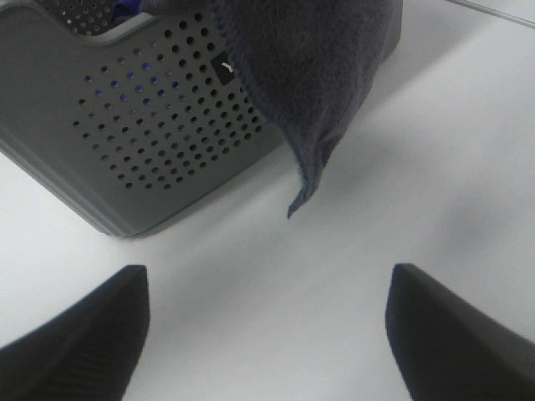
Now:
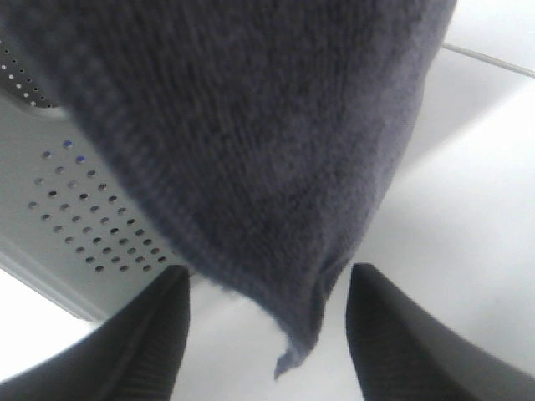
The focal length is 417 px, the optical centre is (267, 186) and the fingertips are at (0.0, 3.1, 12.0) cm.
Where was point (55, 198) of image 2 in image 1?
[107, 121]
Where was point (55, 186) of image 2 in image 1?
[108, 110]
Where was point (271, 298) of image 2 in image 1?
[291, 131]
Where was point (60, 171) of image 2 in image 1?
[115, 94]
